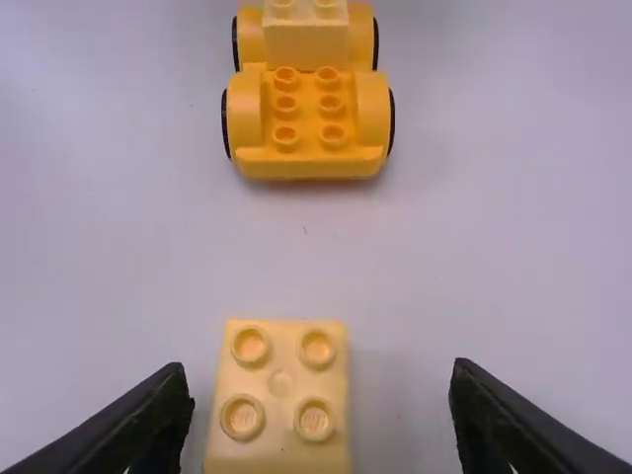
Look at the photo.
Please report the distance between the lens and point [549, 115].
17.3 centimetres.
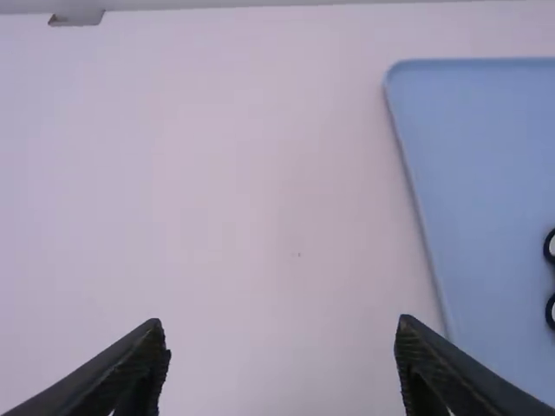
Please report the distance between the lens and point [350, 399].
20.0 centimetres.
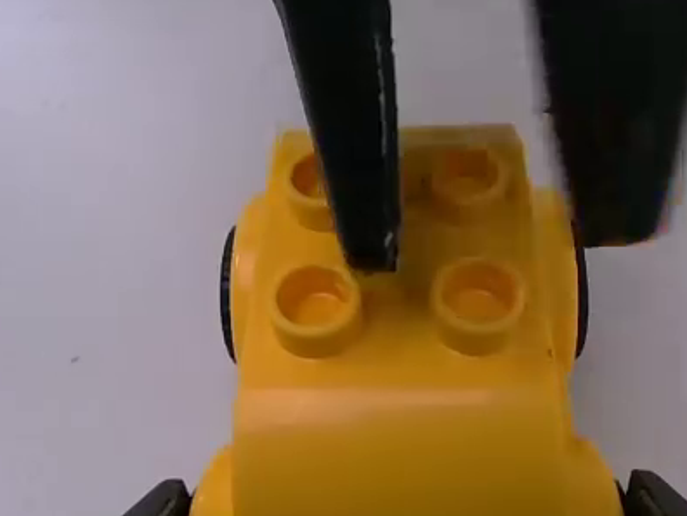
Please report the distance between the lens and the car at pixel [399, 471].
7.0 centimetres.
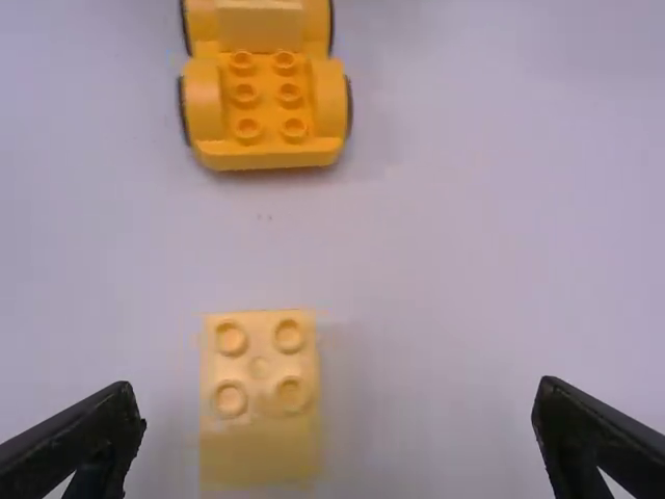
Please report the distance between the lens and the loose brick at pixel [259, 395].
10.5 centimetres.
